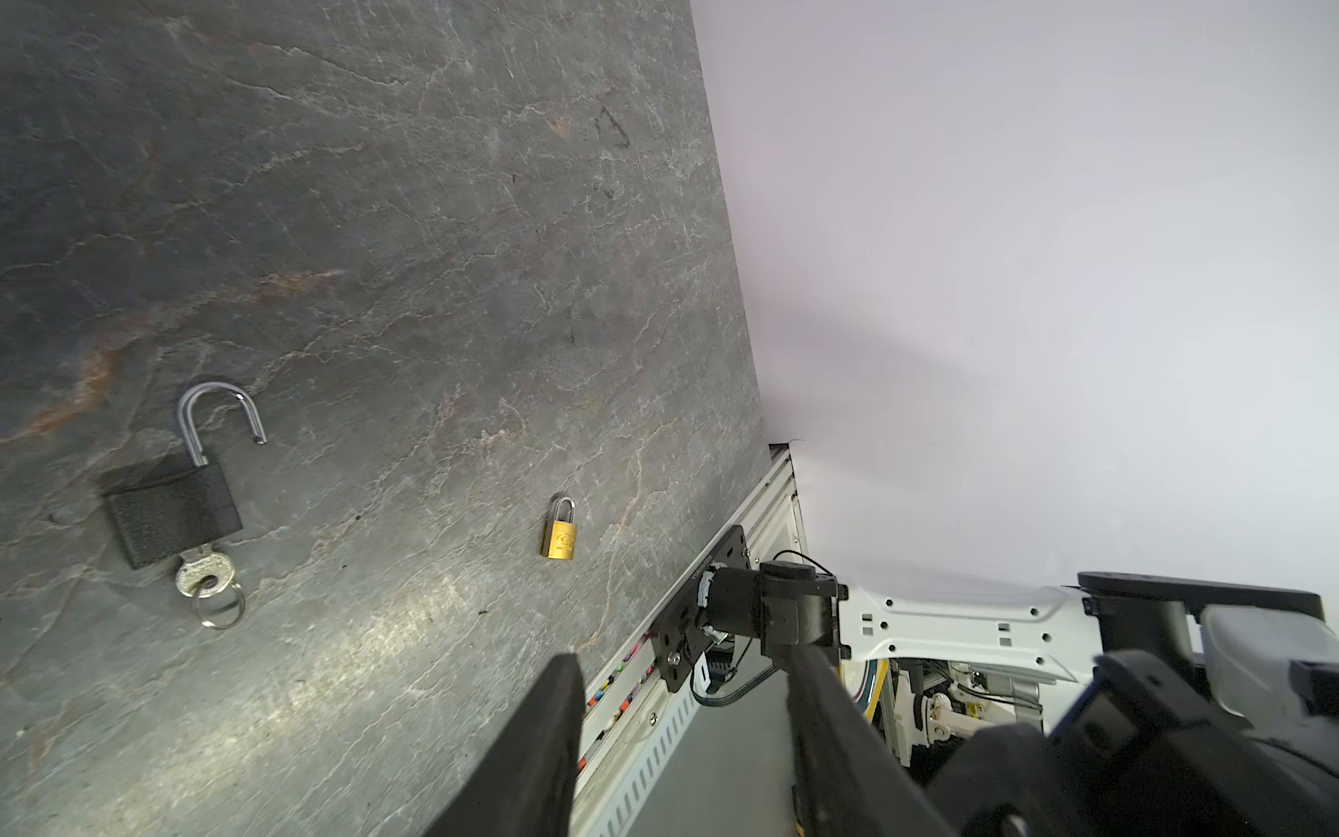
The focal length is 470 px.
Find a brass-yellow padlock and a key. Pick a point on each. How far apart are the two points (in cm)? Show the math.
Brass-yellow padlock: pixel (560, 550), depth ≈ 33.8 cm
Key: pixel (206, 568), depth ≈ 19.1 cm
Difference across the image ≈ 11.2 cm
Depth difference = 33.8 - 19.1 = 14.7 cm
Straight-line distance = sqrt(difference across the image^2 + depth difference^2) = sqrt(11.2^2 + 14.7^2) = 18.5 cm
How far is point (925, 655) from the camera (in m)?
0.403
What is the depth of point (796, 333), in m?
0.686
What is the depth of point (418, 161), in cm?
28.2
